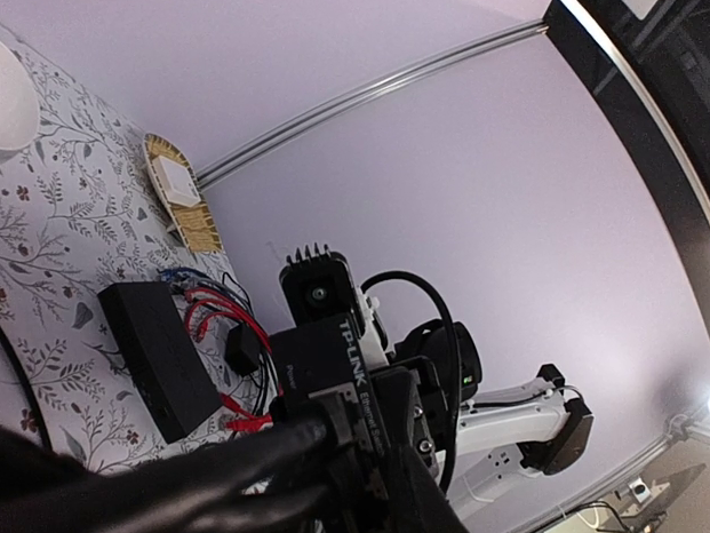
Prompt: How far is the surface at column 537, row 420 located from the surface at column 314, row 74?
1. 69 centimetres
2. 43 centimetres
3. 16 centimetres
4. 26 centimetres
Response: 1

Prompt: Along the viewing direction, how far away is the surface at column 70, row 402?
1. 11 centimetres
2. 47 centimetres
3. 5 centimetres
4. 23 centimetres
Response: 4

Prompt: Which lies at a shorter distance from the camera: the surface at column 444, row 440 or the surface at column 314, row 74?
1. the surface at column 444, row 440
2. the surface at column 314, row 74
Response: 1

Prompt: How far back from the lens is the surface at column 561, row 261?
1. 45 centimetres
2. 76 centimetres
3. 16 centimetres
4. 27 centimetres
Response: 2

